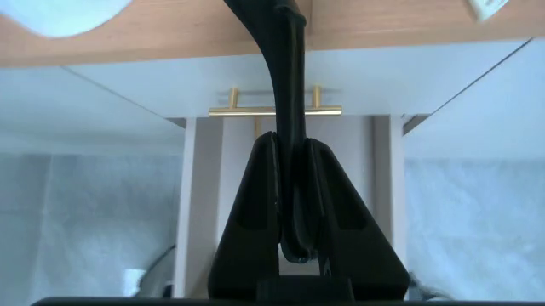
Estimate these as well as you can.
(1) Is the surface at [19, 291] less than 500 millimeters out from the lens? Reply YES or NO.
Solution: NO
(2) Length of the straight line joining the surface at [98, 172] and the surface at [185, 243] (mm)?
Solution: Approx. 819 millimeters
(3) Which has more distance from the camera: the surface at [185, 243] or the surface at [20, 222]?
Solution: The surface at [20, 222]
(4) Is the surface at [144, 229] or the surface at [454, 204] the nearer one?
Solution: The surface at [454, 204]
